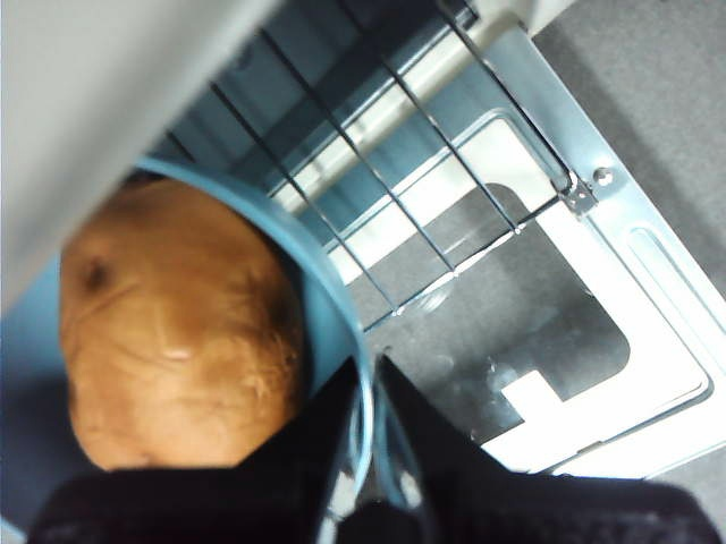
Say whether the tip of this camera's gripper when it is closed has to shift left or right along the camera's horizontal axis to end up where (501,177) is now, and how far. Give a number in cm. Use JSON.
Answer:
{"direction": "right", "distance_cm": 5.7}

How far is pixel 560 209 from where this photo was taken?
22.2cm

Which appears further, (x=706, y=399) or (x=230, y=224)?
(x=706, y=399)

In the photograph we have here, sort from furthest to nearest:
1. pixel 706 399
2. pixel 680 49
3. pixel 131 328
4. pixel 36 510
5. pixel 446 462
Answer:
pixel 706 399
pixel 680 49
pixel 36 510
pixel 131 328
pixel 446 462

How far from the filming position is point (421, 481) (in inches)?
2.98

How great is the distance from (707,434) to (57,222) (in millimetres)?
264

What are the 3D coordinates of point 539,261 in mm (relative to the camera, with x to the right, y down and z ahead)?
(77, -4, 237)

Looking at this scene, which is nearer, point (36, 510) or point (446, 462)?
point (446, 462)

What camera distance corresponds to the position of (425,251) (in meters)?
0.25

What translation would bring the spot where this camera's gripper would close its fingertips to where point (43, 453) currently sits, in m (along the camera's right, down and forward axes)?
(-0.098, 0.029, 0.020)

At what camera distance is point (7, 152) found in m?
0.12

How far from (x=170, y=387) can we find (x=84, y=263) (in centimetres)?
3.6

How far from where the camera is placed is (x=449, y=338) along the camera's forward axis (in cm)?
25.9

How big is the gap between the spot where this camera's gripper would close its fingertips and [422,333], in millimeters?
131

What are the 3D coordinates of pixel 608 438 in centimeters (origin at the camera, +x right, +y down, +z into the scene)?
(11.5, 8.2, 25.0)

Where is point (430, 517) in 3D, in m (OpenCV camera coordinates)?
(0.008, 0.034, 0.071)

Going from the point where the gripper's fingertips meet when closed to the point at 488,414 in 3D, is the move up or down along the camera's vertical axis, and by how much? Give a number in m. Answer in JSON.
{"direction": "down", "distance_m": 0.048}

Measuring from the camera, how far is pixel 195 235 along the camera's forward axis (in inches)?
4.81

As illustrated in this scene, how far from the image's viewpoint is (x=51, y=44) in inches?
4.37

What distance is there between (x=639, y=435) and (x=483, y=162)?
14.5cm

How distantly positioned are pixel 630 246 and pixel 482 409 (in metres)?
0.11

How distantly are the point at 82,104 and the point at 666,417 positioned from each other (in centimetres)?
25.3

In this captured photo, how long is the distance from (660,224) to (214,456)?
0.617ft

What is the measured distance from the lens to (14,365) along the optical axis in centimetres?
15.2

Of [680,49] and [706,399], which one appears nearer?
[680,49]

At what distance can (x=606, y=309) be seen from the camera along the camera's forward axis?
23.1cm

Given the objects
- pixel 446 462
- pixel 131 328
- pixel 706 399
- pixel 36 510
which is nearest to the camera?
pixel 446 462
